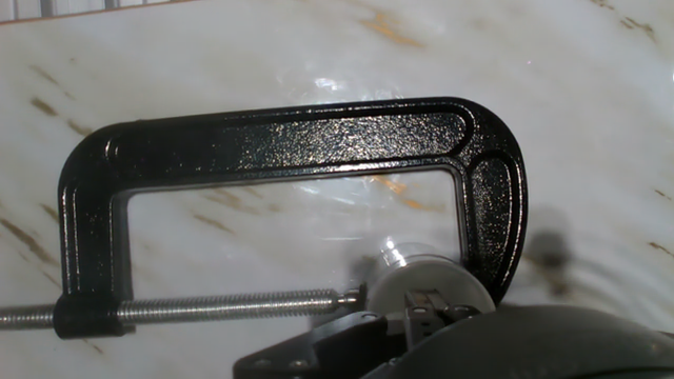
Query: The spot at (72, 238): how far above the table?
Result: 1.5 cm.
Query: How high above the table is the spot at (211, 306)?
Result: 1.7 cm.
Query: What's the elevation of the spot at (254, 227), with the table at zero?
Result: 0.0 cm.
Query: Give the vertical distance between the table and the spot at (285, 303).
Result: 1.6 cm.
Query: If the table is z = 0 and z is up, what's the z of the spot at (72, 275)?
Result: 1.6 cm.
